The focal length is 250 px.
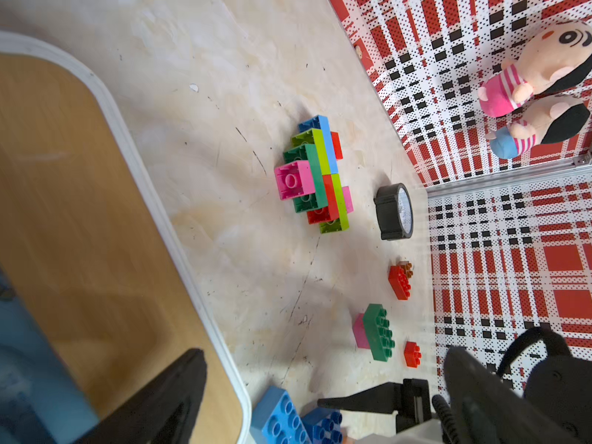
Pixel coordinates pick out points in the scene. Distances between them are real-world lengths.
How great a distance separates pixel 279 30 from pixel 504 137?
21.99 inches

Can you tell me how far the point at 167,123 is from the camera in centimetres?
18.4

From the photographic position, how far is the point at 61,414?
0.286 feet

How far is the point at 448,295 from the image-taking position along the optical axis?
0.77 meters

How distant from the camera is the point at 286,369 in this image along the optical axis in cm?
24.0

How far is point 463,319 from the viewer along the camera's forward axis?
0.72m

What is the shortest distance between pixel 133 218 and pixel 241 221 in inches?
4.56

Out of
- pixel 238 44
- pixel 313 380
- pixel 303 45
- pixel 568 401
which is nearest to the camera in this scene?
pixel 568 401

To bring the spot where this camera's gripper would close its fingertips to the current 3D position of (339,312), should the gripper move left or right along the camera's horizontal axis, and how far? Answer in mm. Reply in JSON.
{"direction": "right", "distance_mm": 47}

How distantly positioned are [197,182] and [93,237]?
0.10 meters

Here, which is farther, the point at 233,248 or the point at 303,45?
the point at 303,45

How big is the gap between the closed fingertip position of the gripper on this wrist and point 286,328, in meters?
0.16

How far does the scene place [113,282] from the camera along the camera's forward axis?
100 millimetres

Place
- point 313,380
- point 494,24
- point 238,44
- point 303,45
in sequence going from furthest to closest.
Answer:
1. point 494,24
2. point 303,45
3. point 313,380
4. point 238,44

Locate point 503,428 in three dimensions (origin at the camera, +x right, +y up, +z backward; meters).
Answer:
(0.055, -0.051, -0.060)

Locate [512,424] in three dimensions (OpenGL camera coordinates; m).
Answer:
(0.054, -0.048, -0.057)

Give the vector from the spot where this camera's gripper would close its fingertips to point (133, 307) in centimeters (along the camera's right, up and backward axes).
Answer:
(-7.2, 1.9, -0.8)

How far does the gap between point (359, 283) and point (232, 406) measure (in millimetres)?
275

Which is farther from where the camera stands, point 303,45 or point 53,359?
point 303,45

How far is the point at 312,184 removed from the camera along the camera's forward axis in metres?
0.25

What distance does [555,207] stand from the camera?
663 millimetres

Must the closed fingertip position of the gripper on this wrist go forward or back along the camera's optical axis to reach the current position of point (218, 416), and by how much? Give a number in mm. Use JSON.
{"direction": "forward", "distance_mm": 28}

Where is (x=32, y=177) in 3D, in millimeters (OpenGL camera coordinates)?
(-82, 13, -88)

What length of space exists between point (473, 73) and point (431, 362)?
674 millimetres

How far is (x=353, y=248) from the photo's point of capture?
37.2cm

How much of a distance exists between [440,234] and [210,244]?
88.0 centimetres

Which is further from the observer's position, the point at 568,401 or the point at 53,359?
the point at 568,401
